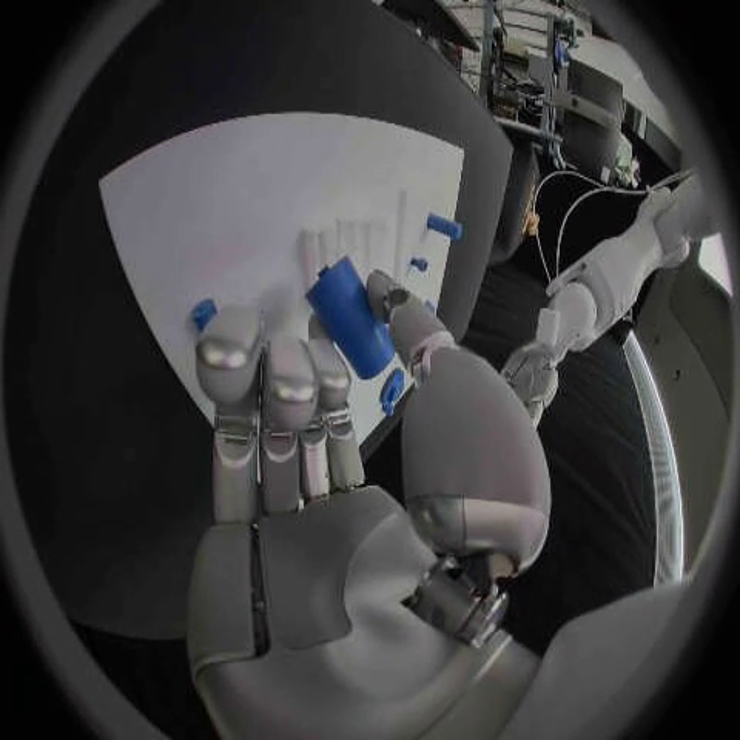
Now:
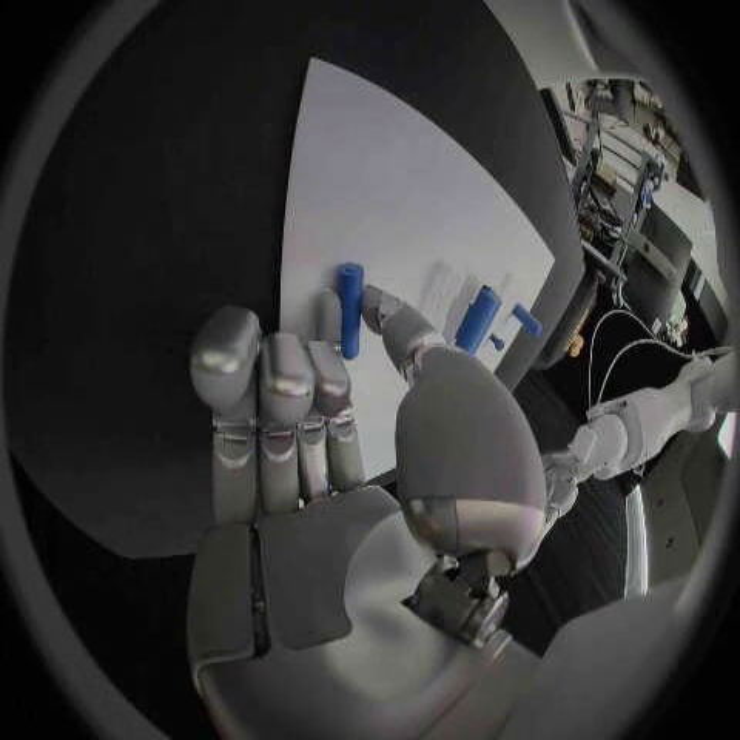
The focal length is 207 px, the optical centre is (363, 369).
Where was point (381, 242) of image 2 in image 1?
[228, 260]
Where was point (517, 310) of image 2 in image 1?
[431, 222]
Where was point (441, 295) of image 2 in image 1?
[317, 261]
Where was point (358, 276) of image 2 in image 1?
[210, 311]
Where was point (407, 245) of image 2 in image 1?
[256, 243]
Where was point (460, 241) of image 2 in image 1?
[317, 197]
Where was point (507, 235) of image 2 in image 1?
[381, 155]
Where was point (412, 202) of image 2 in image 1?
[240, 204]
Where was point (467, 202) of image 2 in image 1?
[307, 157]
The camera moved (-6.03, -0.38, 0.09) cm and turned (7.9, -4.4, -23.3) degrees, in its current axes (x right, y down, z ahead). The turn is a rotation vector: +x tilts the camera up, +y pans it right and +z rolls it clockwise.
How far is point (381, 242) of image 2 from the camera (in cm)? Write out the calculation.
Same point in image 1: (228, 260)
Lens distortion: too large to triangulate
Depth by eye ≈ 11.5 cm
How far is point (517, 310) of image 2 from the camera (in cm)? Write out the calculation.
Same point in image 1: (431, 222)
Lens distortion: too large to triangulate
Depth by eye ≈ 22.5 cm
